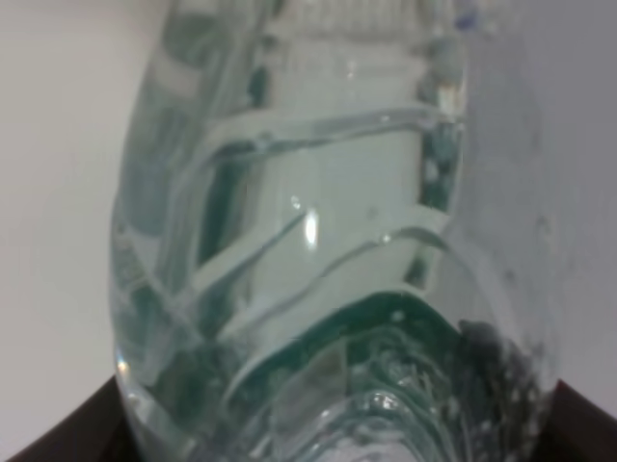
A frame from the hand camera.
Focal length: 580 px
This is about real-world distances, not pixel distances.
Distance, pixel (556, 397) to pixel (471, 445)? About 1.0 inches
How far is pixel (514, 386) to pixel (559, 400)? About 0.3 inches
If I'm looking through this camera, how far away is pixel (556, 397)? About 3.4 inches
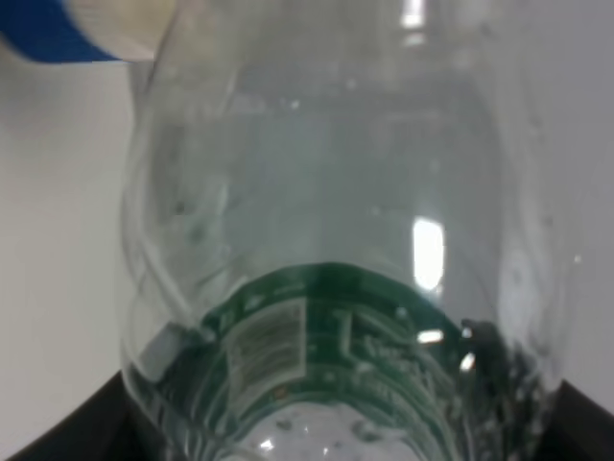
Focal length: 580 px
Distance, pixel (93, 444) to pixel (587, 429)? About 2.6 inches
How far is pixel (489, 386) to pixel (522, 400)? About 0.4 inches
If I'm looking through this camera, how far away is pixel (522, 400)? About 3.5 inches
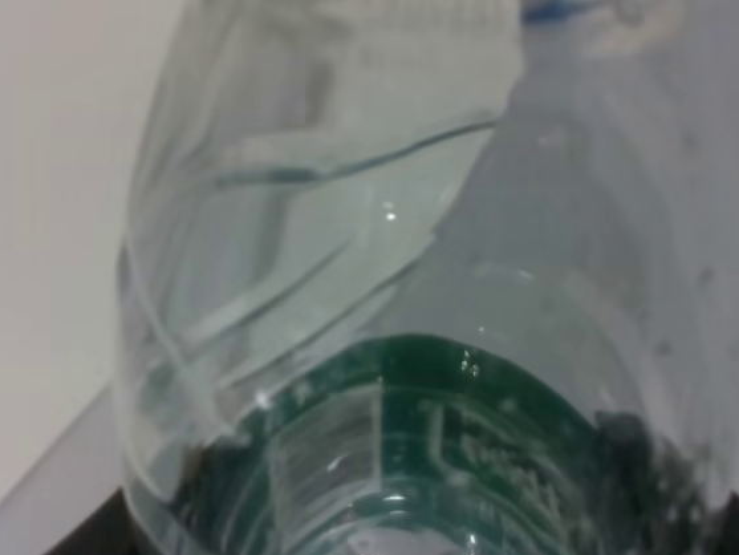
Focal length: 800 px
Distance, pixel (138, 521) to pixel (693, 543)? About 2.3 inches
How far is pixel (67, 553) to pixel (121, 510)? About 0.4 inches
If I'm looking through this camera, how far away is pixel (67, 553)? About 3.2 inches
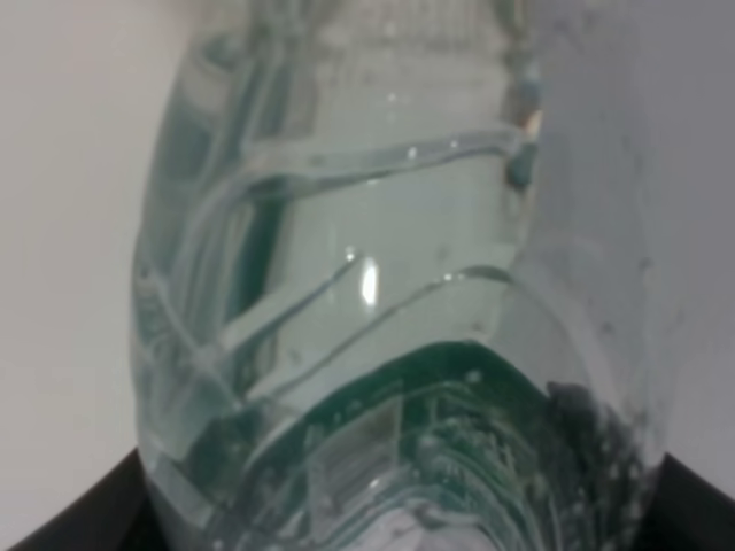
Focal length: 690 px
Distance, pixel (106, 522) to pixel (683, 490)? About 2.7 inches
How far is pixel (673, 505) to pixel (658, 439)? About 9.5 inches
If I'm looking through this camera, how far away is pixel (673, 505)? About 3.1 inches
